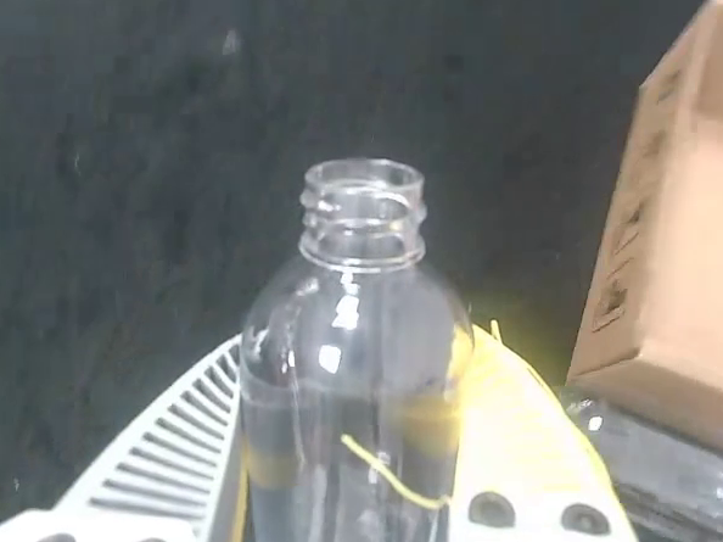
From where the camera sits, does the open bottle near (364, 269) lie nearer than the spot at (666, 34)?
Yes

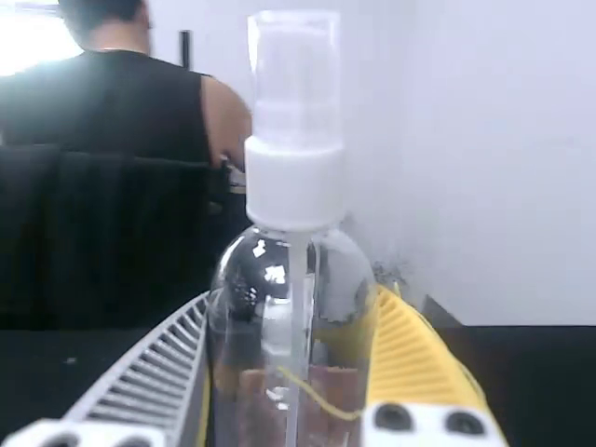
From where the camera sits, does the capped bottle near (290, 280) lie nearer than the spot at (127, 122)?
Yes

